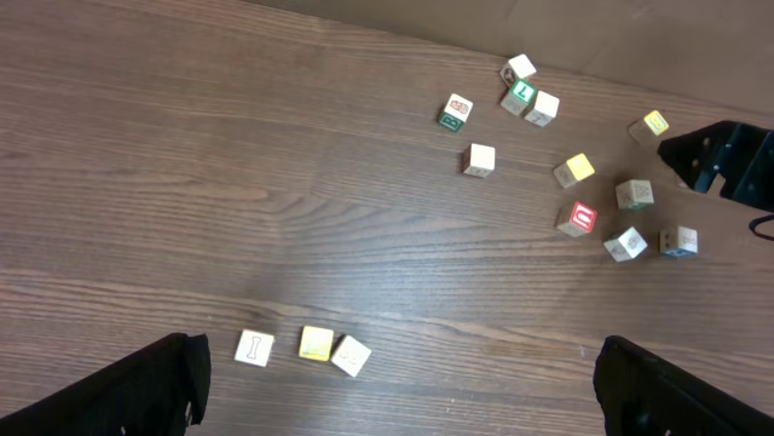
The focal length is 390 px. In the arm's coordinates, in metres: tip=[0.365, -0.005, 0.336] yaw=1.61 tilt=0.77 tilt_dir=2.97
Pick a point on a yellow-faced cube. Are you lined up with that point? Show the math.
Yellow-faced cube: at (316, 337)
Going straight down, the gripper lands at: (324, 340)
Error right in the picture ≈ -0.008 m
Error up in the picture ≈ 0.003 m
Picture right, in the arm's axes = (cos(yaw), sin(yaw)) = (cos(1.61), sin(1.61)) = (-0.039, 0.999)
Picture up, in the arm's axes = (-sin(yaw), cos(yaw)) = (-0.999, -0.039)
Move = error right × picture right + error up × picture up = -0.008 × (-0.039, 0.999) + 0.003 × (-0.999, -0.039) = (-0.003, -0.008) m
Goal = tip + move = (0.365, -0.005) + (-0.003, -0.008) = (0.362, -0.013) m
Length of the move = √((-0.003)² + (-0.008)²) = 0.009 m
Lined up (within 0.02 m)? 0.009 < 0.02, so yes
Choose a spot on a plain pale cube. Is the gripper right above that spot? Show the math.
Plain pale cube: at (353, 353)
Going straight down, the gripper lands at: (324, 340)
Error right in the picture ≈ 0.030 m
Error up in the picture ≈ -0.012 m
Picture right, in the arm's axes = (cos(yaw), sin(yaw)) = (cos(1.61), sin(1.61)) = (-0.039, 0.999)
Picture up, in the arm's axes = (-sin(yaw), cos(yaw)) = (-0.999, -0.039)
Move = error right × picture right + error up × picture up = 0.030 × (-0.039, 0.999) + (-0.012) × (-0.999, -0.039) = (0.011, 0.030) m
Goal = tip + move = (0.365, -0.005) + (0.011, 0.030) = (0.376, 0.025) m
Length of the move = √(0.011² + 0.030²) = 0.032 m
Lined up (within 0.02 m)? 0.032 ≥ 0.02, so no
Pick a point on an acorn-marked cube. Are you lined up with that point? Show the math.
Acorn-marked cube: at (455, 114)
Going straight down, the gripper lands at: (324, 340)
Error right in the picture ≈ 0.147 m
Error up in the picture ≈ 0.267 m
Picture right, in the arm's axes = (cos(yaw), sin(yaw)) = (cos(1.61), sin(1.61)) = (-0.039, 0.999)
Picture up, in the arm's axes = (-sin(yaw), cos(yaw)) = (-0.999, -0.039)
Move = error right × picture right + error up × picture up = 0.147 × (-0.039, 0.999) + 0.267 × (-0.999, -0.039) = (-0.272, 0.136) m
Goal = tip + move = (0.365, -0.005) + (-0.272, 0.136) = (0.093, 0.131) m
Length of the move = √((-0.272)² + 0.136²) = 0.304 m
Lined up (within 0.02 m)? 0.304 ≥ 0.02, so no
